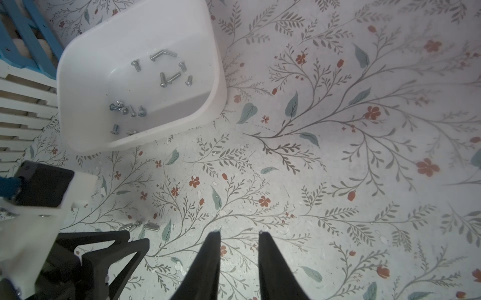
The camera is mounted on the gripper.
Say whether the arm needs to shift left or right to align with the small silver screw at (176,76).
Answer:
left
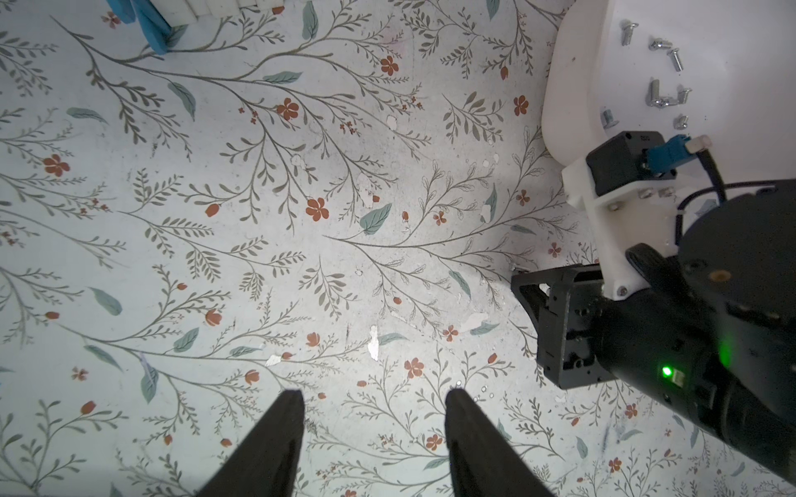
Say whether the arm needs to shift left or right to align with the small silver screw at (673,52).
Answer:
right
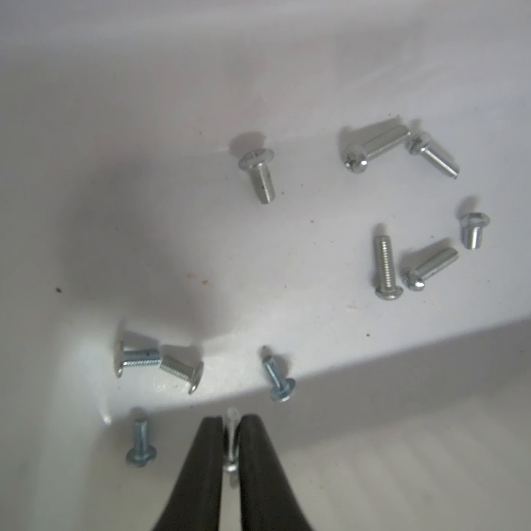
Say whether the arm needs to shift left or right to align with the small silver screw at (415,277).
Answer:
right
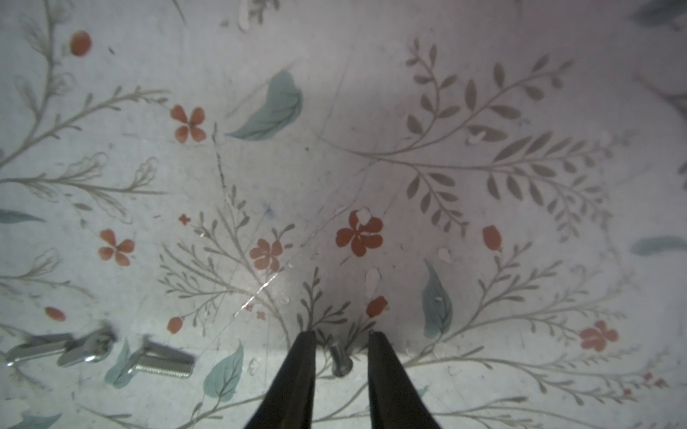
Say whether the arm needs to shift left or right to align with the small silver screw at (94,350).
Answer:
left
